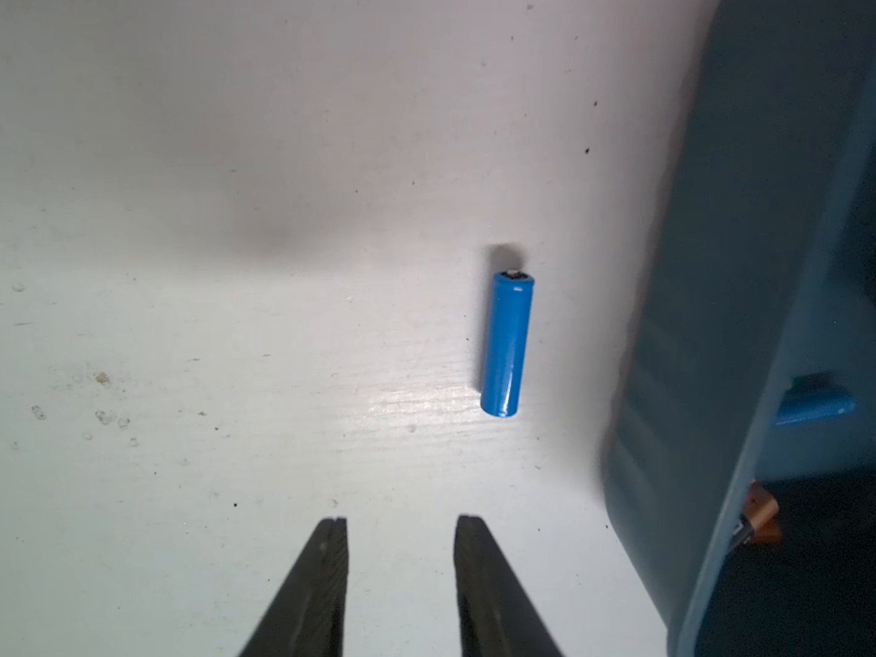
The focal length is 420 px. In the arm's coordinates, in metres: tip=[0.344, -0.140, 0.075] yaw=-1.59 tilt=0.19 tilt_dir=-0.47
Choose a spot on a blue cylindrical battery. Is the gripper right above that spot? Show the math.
Blue cylindrical battery: pixel (507, 344)
Spot straight below the gripper: (392, 390)
Error right in the image ≈ 0.039 m
Error up in the image ≈ 0.022 m
Image right, in the arm's axes = (cos(yaw), sin(yaw)) = (cos(-1.59), sin(-1.59)) = (-0.019, -1.000)
Image up, in the arm's axes = (-sin(yaw), cos(yaw)) = (1.000, -0.019)
Move = error right × image right + error up × image up = 0.039 × (-0.019, -1.000) + 0.022 × (1.000, -0.019) = (0.021, -0.039) m
New position = tip + move = (0.344, -0.140) + (0.021, -0.039) = (0.365, -0.179) m
Distance to move = √(0.021² + (-0.039)²) = 0.044 m
Lined up (within 0.02 m)? 0.044 ≥ 0.02, so no
